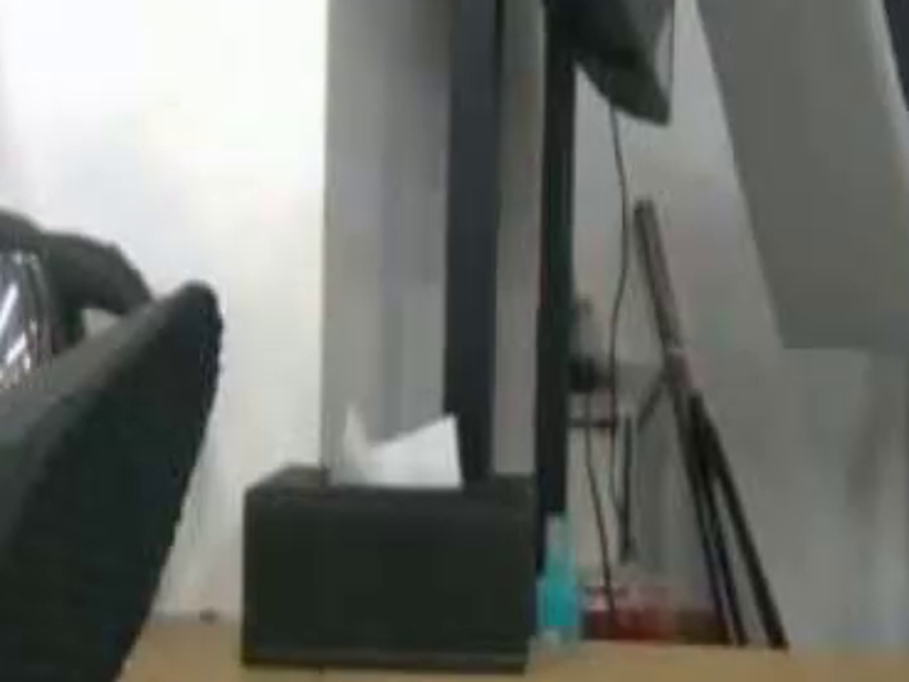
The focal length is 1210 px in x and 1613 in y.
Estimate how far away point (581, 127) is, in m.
3.221
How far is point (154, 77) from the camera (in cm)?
97.0
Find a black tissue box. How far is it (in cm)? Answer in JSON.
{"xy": [364, 579], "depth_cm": 84.8}
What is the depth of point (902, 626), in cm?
320.9
